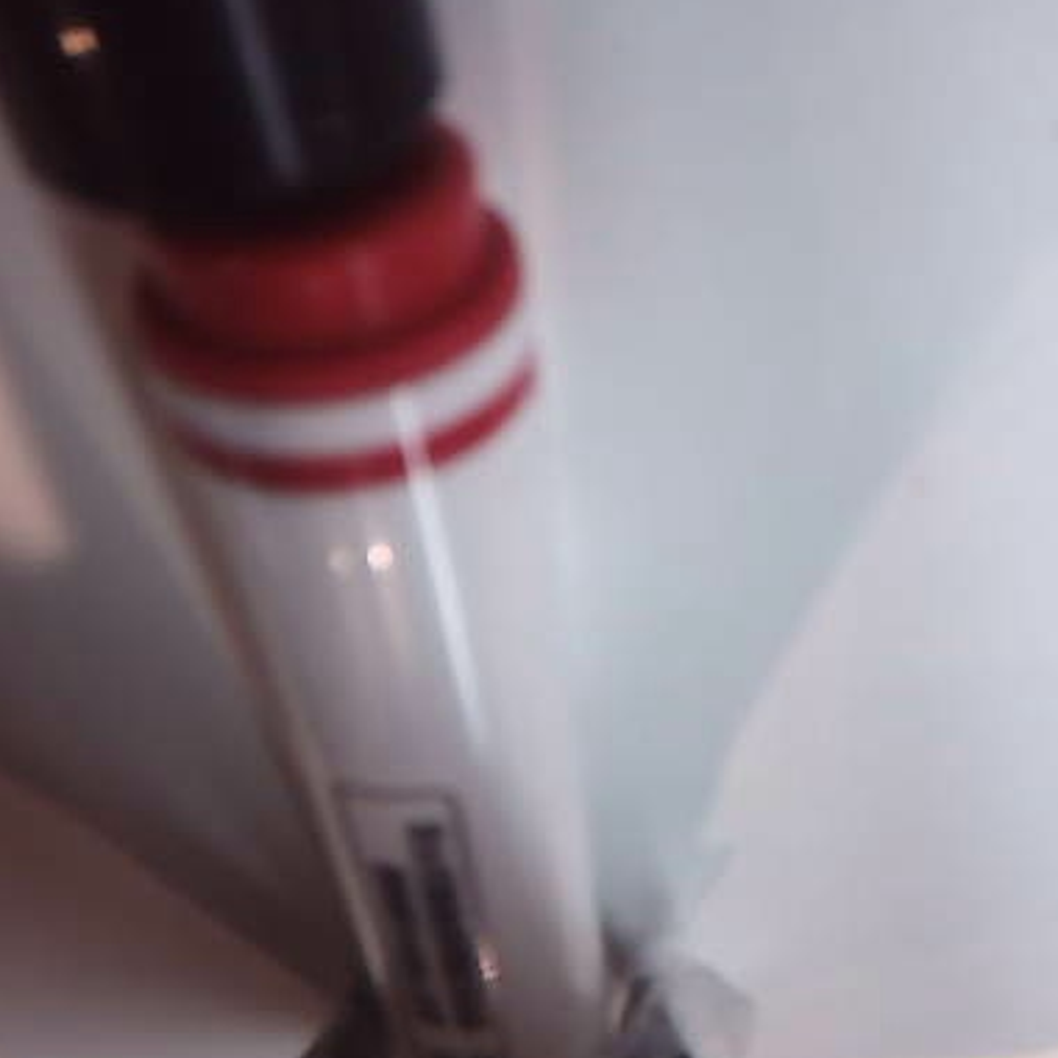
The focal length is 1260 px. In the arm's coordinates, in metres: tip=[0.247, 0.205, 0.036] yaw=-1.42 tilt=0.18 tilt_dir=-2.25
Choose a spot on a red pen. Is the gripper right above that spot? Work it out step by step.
Red pen: at (380, 664)
Going straight down, the gripper lands at: (510, 987)
Gap right in the picture ≈ -0.004 m
Gap up in the picture ≈ 0.044 m
Picture right, in the arm's axes = (cos(yaw), sin(yaw)) = (cos(-1.42), sin(-1.42)) = (0.150, -0.989)
Picture up, in the arm's axes = (-sin(yaw), cos(yaw)) = (0.989, 0.150)
Move = gap right · picture right + gap up · picture up = -0.004 · (0.150, -0.989) + 0.044 · (0.989, 0.150) = (0.043, 0.011) m
New position = tip + move = (0.247, 0.205) + (0.043, 0.011) = (0.290, 0.216) m
Length of the move = √(0.043² + 0.011²) = 0.044 m
Lined up (within 0.02 m)? 0.044 ≥ 0.02, so no
